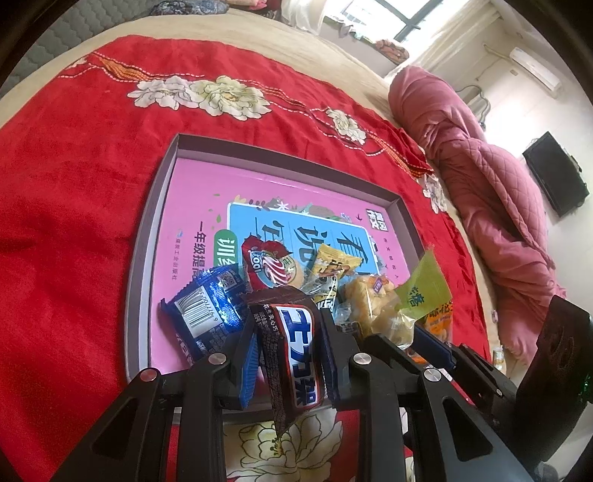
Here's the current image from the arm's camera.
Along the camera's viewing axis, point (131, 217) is 14.5 cm out.
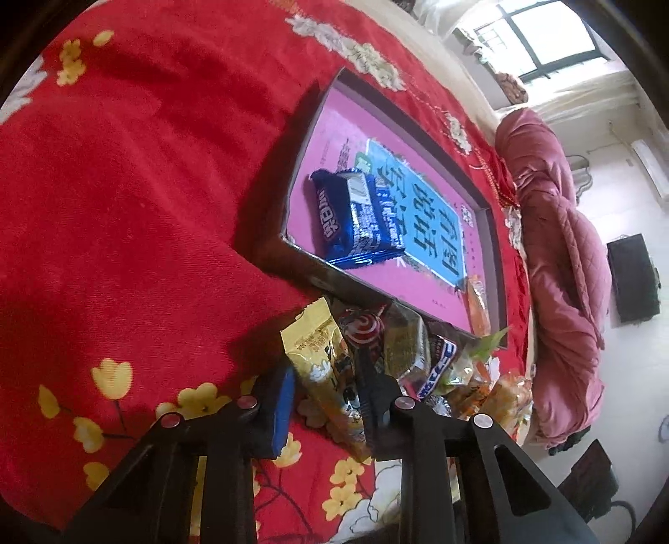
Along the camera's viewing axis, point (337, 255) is 15.4 cm out.
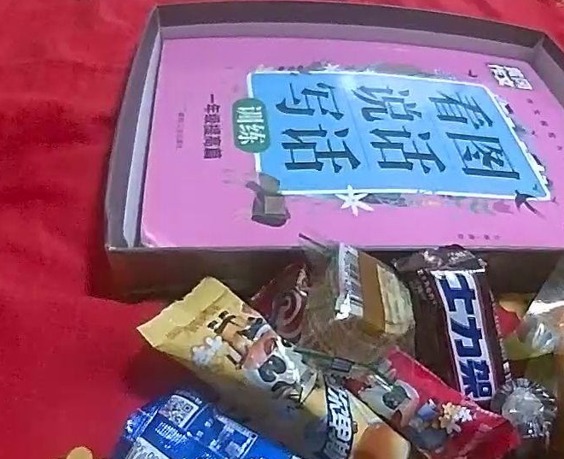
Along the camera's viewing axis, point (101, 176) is 26.1 cm out.
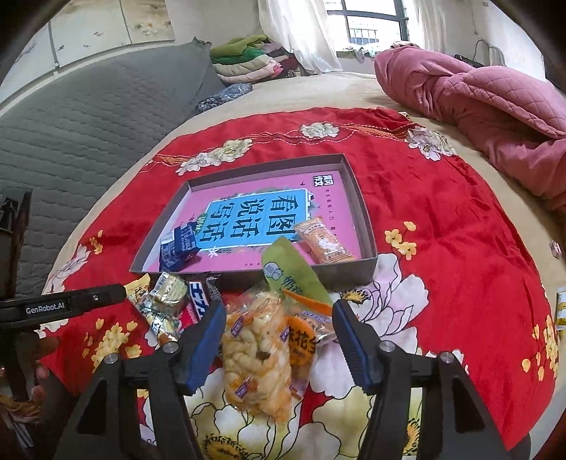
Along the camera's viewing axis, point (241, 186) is 37.1 cm out.
